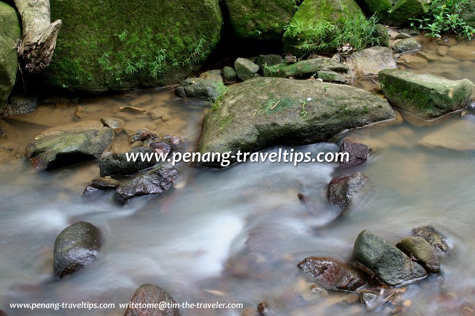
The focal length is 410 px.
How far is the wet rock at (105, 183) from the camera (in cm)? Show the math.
Opposite edges: (91, 183), (120, 183)
True size: about 34.5 cm
Size in pixels = 120 - 91 = 29 px
Distance = focal length * true size / size in pixels = 410 * 34.5 / 29 = 487.8 cm
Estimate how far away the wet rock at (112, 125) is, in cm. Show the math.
Opposite edges: (101, 117), (121, 131)
True size: about 35.7 cm
Size in pixels = sqrt((121 - 101)^2 + (131 - 117)^2) = 24 px
Distance = focal length * true size / size in pixels = 410 * 35.7 / 24 = 609.9 cm
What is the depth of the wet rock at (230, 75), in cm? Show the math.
Opposite edges: (229, 66), (229, 83)
True size: about 28.6 cm
Size in pixels = 83 - 66 = 17 px
Distance = focal length * true size / size in pixels = 410 * 28.6 / 17 = 689.8 cm
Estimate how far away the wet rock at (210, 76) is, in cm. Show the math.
Opposite edges: (199, 75), (222, 79)
True size: about 40.2 cm
Size in pixels = sqrt((222 - 199)^2 + (79 - 75)^2) = 23 px
Distance = focal length * true size / size in pixels = 410 * 40.2 / 23 = 716.6 cm
